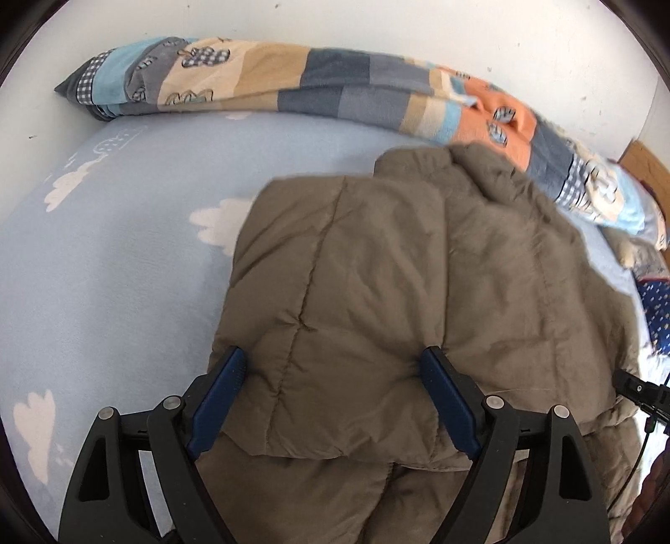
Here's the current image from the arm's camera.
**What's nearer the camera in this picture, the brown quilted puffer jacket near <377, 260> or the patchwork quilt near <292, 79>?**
the brown quilted puffer jacket

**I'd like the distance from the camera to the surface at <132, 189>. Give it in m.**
approximately 0.240 m

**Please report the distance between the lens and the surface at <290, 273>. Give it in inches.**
approximately 4.8 in

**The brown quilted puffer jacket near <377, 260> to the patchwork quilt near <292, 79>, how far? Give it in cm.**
approximately 40.1 cm

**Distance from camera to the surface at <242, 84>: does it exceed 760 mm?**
nope

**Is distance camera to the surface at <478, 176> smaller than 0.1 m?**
nope

